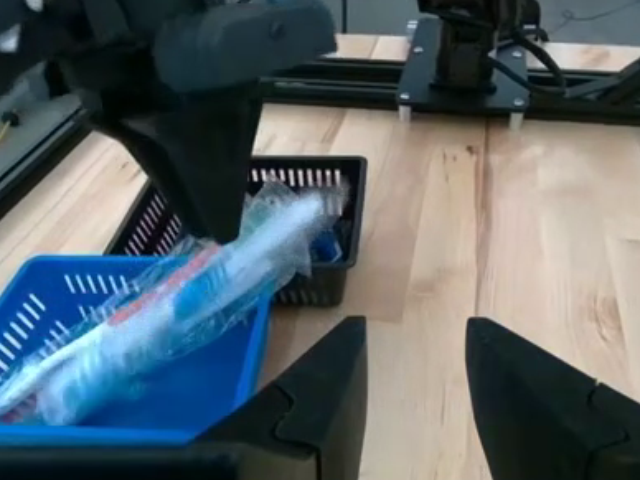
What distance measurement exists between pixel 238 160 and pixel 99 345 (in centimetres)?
12.1

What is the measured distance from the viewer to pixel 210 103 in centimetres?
22.3

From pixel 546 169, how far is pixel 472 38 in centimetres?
13.7

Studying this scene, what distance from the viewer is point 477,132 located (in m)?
0.491

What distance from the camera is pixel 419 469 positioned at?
0.876 feet

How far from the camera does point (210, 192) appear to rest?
244mm

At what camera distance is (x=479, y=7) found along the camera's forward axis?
437 mm

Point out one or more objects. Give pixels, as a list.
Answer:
- clear-wrapped light-blue toothbrush (243, 261)

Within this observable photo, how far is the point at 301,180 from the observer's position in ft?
1.291

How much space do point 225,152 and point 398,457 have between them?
0.175 meters

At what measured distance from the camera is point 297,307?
1.166 ft

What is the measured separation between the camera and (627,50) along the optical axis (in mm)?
590

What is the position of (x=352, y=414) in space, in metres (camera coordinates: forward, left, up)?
(0.083, -0.005, -0.027)

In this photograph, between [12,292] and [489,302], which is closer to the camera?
[12,292]

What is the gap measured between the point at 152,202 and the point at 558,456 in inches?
14.06

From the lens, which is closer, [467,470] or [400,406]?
[467,470]

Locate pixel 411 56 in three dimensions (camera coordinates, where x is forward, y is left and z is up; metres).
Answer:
(0.557, -0.097, 0.192)
